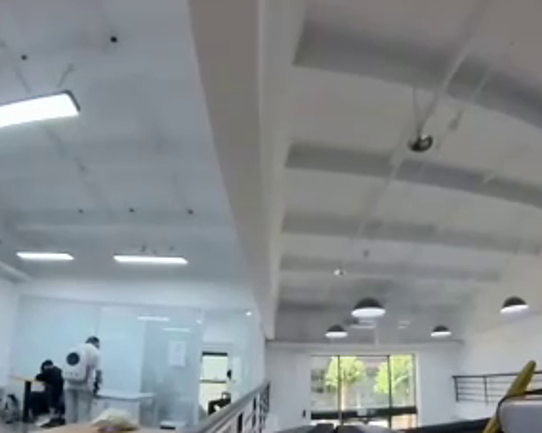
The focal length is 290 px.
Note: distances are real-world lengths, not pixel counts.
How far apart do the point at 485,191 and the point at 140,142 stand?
466.3 cm

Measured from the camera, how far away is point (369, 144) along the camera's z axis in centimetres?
339.7

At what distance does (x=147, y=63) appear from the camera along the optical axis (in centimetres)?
268.4

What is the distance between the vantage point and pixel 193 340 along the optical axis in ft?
16.493

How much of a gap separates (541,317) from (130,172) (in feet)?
26.163

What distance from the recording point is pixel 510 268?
16.751 ft

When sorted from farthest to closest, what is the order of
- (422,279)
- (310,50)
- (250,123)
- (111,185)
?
(422,279)
(111,185)
(310,50)
(250,123)

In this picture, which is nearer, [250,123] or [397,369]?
[250,123]

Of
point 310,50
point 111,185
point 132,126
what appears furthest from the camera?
point 111,185

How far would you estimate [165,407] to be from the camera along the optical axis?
418.6cm

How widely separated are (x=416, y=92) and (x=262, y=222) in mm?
1990

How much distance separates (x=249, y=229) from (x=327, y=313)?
4.990 m

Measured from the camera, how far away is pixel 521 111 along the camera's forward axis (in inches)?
90.65

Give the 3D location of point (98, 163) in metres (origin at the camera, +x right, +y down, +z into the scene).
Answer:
(-2.400, -0.808, 3.946)

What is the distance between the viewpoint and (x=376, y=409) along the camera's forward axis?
5013 mm

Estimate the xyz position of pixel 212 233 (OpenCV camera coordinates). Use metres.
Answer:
(-1.059, 0.295, 5.322)

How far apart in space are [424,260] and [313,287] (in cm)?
249.0

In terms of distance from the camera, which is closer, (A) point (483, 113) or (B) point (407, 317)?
(A) point (483, 113)

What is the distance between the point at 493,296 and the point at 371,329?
121.40 inches

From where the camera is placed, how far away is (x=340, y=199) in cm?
435.8

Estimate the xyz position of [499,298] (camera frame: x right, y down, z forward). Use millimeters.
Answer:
(5196, 1681, 5137)

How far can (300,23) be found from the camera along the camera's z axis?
7.247 feet

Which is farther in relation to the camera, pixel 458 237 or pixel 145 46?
pixel 458 237
